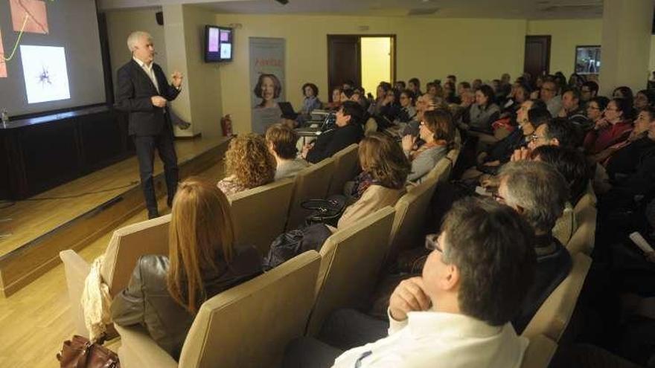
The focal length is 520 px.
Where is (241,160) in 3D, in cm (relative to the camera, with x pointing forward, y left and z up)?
(283, 47, 13)

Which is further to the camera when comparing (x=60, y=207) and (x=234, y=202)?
(x=60, y=207)

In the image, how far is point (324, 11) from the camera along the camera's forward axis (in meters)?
9.85

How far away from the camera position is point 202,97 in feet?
29.3

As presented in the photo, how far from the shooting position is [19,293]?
3461 millimetres

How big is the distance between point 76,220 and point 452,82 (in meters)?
7.41

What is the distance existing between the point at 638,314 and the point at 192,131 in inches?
294

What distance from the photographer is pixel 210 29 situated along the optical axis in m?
8.62

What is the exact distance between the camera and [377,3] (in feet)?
28.0

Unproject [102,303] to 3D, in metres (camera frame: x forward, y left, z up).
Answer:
(2.30, 1.00, -0.53)

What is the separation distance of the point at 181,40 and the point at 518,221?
7.86 meters

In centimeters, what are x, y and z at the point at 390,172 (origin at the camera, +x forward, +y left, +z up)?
(266, -32, 6)

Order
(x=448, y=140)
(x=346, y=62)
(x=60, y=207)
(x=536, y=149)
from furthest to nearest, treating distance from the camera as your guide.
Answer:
(x=346, y=62) > (x=60, y=207) > (x=448, y=140) > (x=536, y=149)

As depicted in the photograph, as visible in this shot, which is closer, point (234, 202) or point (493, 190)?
point (234, 202)

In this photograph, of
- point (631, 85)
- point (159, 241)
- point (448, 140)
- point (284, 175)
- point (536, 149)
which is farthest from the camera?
point (631, 85)

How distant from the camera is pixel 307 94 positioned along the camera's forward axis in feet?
30.1

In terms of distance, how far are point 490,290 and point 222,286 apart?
36.1 inches

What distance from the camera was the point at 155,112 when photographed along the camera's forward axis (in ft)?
14.9

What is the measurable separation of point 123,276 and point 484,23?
11273 mm

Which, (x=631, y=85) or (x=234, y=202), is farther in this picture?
(x=631, y=85)

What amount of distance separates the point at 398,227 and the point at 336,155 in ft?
5.40

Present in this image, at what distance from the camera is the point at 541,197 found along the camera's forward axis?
1781mm

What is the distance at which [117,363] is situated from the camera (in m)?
2.10
